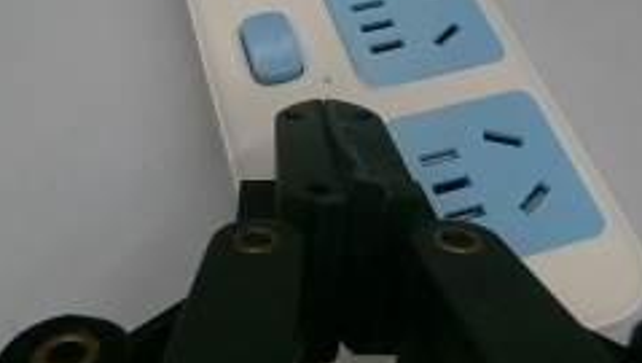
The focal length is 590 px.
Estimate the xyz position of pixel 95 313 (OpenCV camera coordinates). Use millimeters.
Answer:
(-51, 30, 130)

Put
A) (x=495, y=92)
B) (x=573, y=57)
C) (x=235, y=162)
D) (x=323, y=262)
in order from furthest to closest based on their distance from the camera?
(x=573, y=57) > (x=495, y=92) > (x=235, y=162) > (x=323, y=262)

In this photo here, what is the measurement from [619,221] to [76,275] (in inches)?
4.53

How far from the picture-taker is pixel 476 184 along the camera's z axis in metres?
0.116

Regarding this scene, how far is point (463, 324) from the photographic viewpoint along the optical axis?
0.205 feet

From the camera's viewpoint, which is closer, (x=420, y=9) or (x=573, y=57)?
(x=420, y=9)

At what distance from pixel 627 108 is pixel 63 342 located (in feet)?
0.504

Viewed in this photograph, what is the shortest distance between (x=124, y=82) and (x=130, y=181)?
3.1 centimetres

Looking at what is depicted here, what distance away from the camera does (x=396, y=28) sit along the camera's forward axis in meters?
0.132

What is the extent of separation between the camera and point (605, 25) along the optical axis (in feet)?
0.573

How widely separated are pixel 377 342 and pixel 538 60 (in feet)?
0.380

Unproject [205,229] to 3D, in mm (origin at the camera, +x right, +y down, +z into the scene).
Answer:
(-28, 12, 140)

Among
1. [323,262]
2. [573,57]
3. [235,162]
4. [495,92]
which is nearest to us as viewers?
[323,262]

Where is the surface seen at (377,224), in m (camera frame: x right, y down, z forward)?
(0.007, 0.006, 0.079)

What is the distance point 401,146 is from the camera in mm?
118

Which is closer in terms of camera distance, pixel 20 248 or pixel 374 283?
pixel 374 283

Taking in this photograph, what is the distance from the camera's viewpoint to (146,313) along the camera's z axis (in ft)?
0.428

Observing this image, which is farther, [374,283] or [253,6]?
[253,6]

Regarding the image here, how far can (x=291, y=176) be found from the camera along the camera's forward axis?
0.084 meters

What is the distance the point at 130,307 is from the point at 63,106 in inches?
2.38

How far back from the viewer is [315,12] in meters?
0.134

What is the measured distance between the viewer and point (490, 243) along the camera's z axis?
0.248 feet
